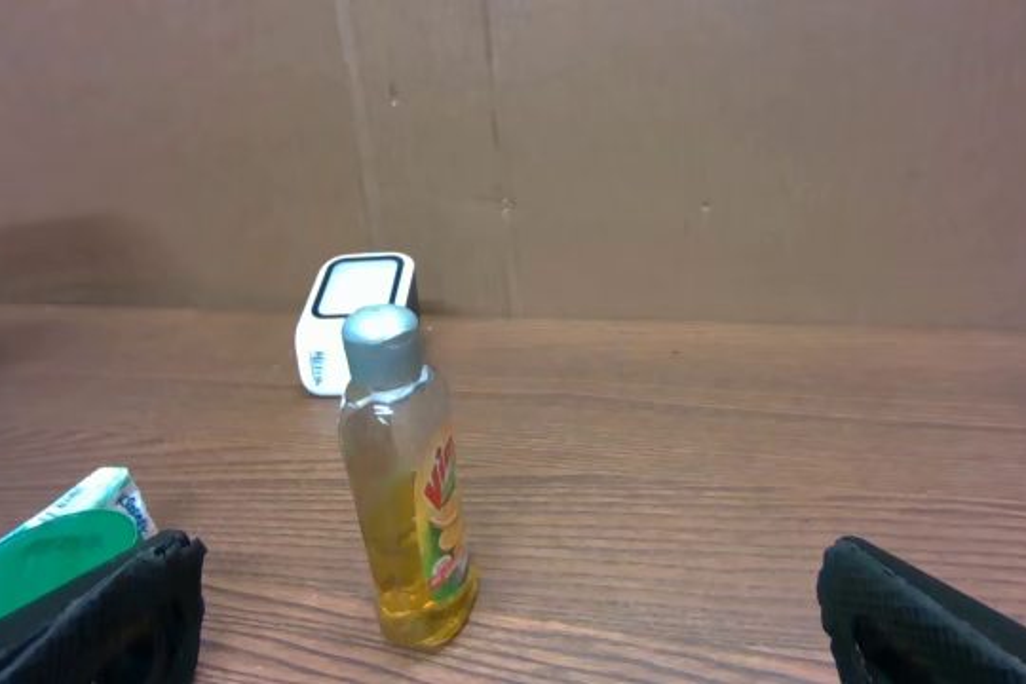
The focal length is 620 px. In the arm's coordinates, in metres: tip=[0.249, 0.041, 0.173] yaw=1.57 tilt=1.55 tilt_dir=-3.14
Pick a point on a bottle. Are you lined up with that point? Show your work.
Bottle: at (394, 417)
Going straight down, the gripper lands: below the image
Gap right in the image: about -0.057 m
Gap up in the image: about 0.139 m
Image right, in the arm's axes = (cos(yaw), sin(yaw)) = (cos(1.57), sin(1.57)) = (0.001, 1.000)
Image up, in the arm's axes = (-sin(yaw), cos(yaw)) = (-1.000, 0.001)
Move = gap right * image right + gap up * image up = -0.057 * (0.001, 1.000) + 0.139 * (-1.000, 0.001) = (-0.139, -0.057) m
Target = tip + move = (0.249, 0.041) + (-0.139, -0.057) = (0.110, -0.016) m
Length of the move = sqrt((-0.139)^2 + (-0.057)^2) = 0.150 m
Lined up (within 0.02 m)? 0.150 >= 0.02, so no
